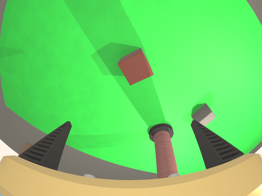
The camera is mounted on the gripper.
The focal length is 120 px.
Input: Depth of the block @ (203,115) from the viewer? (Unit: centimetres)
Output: 32.4 cm
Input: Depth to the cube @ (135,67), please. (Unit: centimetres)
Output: 23.9 cm
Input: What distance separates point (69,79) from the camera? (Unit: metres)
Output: 0.323 m
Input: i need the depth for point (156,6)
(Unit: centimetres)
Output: 21.3 cm
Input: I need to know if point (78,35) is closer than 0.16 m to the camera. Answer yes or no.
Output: no
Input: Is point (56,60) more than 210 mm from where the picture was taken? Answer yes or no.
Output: yes
